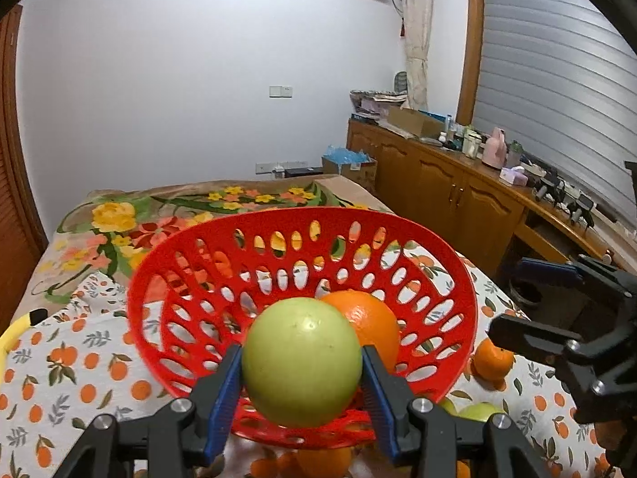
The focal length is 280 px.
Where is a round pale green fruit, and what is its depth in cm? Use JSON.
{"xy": [301, 349], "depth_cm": 9.2}
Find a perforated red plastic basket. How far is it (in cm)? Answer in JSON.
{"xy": [226, 267], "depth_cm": 27.1}
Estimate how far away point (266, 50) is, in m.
1.429
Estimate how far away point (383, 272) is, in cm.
26.7
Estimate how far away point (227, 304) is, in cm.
25.4
